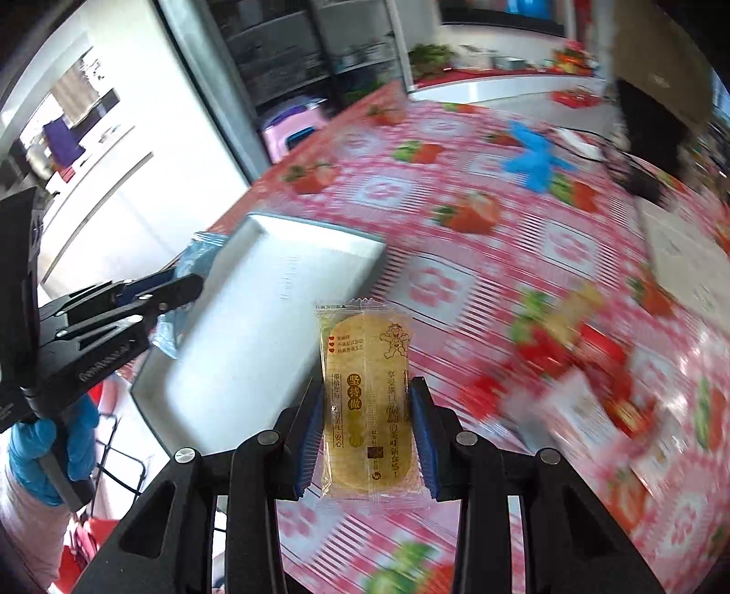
Q1. Depth estimate for the tray at pixel <274, 292>, please.
A1. Roughly 29.9 cm.

Q2. Checking: how far is the yellow cracker packet at pixel <367, 393> from my camera right now?
A2. It's 11.2 cm away.

Q3. Find which of the spot at <426, 88> and the spot at <362, 415> lies farther from the camera.
A3. The spot at <426, 88> is farther.

